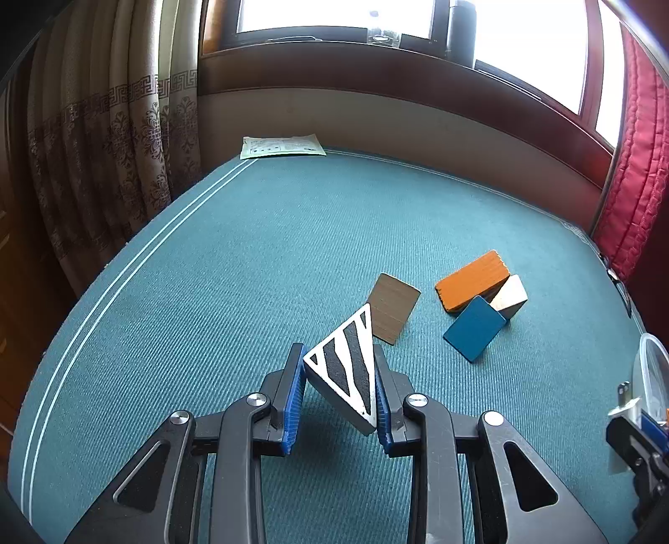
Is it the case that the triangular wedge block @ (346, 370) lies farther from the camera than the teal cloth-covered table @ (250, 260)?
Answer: No
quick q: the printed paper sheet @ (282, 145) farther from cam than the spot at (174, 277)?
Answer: Yes
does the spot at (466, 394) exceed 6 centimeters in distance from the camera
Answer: Yes
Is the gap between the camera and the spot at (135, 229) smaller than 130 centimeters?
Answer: Yes
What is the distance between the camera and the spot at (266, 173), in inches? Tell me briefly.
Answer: The spot at (266, 173) appears at a camera distance of 13.0 inches.
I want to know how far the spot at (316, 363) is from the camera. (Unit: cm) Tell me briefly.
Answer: The spot at (316, 363) sits 10.0 centimeters from the camera.
